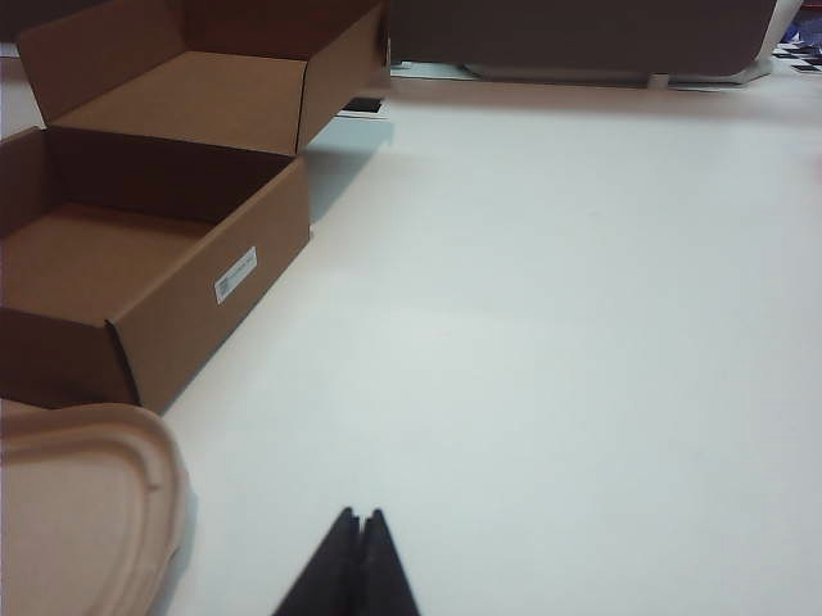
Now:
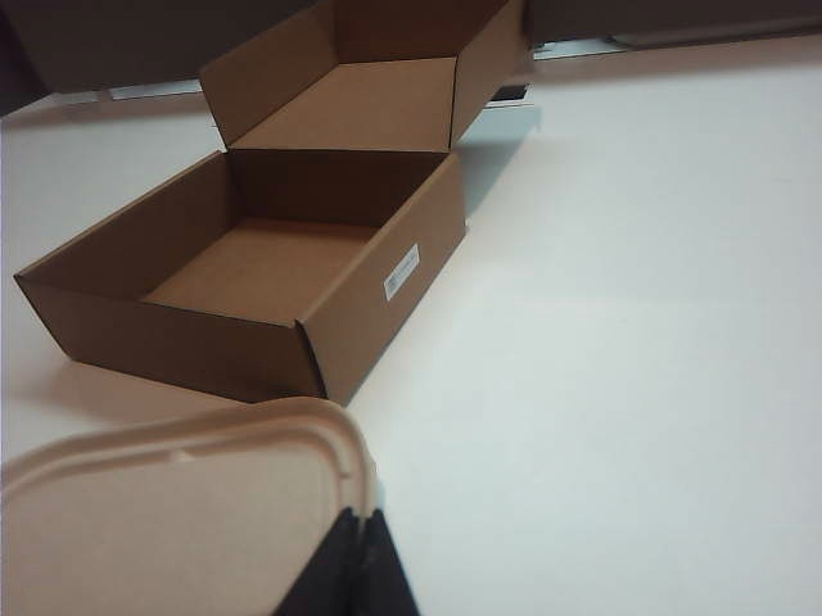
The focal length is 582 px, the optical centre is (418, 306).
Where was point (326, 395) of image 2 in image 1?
[139, 402]
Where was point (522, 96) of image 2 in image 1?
[376, 110]
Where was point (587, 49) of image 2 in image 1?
[441, 73]
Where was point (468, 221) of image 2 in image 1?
[313, 227]
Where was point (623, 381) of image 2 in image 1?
[445, 390]
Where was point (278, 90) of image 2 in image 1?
[112, 69]
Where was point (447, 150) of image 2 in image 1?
[293, 154]
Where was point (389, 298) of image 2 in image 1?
[220, 300]
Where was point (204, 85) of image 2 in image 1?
[22, 52]
